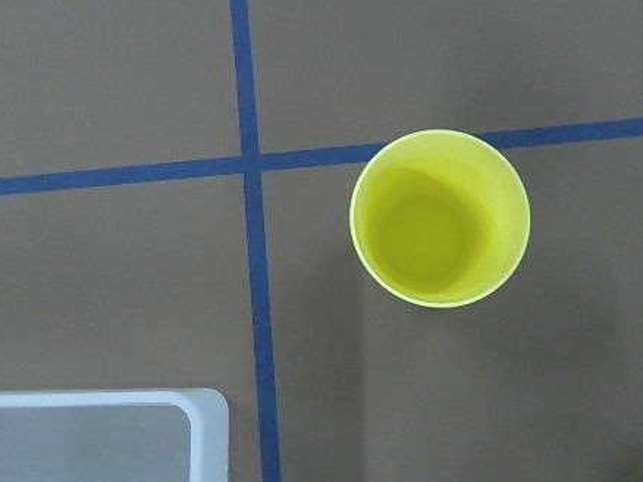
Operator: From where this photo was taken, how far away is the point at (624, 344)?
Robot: From the viewpoint of this photo, the point at (624, 344) is 357 mm away.
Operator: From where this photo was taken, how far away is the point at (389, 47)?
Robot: From the viewpoint of this photo, the point at (389, 47) is 382 mm away.
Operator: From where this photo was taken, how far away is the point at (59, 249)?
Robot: From the viewpoint of this photo, the point at (59, 249) is 382 mm away.
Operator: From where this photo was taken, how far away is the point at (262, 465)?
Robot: From the viewpoint of this photo, the point at (262, 465) is 363 mm away.
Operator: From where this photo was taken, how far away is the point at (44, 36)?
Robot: From the viewpoint of this photo, the point at (44, 36) is 396 mm away.
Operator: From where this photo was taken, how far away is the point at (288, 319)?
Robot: From the viewpoint of this photo, the point at (288, 319) is 370 mm away.
